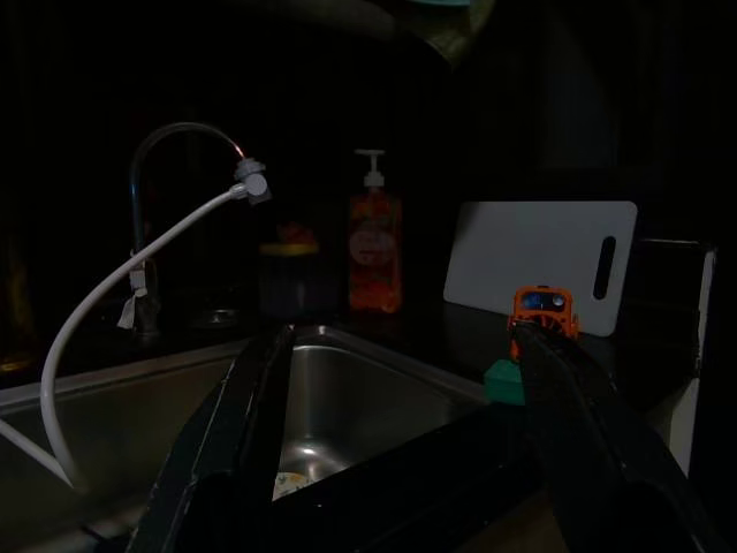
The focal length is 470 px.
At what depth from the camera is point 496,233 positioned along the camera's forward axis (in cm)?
82.0

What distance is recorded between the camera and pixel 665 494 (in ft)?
0.207

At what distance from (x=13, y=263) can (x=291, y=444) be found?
1.460 feet

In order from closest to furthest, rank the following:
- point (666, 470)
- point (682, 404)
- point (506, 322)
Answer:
point (666, 470)
point (682, 404)
point (506, 322)

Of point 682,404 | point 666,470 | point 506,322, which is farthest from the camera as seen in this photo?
point 506,322

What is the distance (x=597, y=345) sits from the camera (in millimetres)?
627

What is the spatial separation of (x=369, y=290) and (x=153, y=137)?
0.397m

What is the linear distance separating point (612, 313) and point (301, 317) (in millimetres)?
484

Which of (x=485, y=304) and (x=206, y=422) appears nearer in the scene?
(x=206, y=422)

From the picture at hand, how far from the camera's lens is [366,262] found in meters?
0.781

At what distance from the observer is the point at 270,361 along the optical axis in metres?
0.089

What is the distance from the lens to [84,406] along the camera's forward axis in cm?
56.7

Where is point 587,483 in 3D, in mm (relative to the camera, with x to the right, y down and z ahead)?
(35, 36, 74)

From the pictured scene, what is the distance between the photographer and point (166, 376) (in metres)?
0.626

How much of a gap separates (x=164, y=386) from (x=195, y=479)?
2.065 ft

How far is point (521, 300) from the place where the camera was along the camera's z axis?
50.4 centimetres

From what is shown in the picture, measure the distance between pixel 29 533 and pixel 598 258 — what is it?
814 millimetres

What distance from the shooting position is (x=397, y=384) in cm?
61.3

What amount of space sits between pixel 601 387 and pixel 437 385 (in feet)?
1.676

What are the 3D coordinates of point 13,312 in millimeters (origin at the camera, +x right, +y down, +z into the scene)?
(-433, 61, 549)

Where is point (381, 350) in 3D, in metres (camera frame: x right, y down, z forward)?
(0.013, 0.126, 0.665)

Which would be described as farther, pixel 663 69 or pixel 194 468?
pixel 663 69

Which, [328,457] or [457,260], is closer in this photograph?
[328,457]
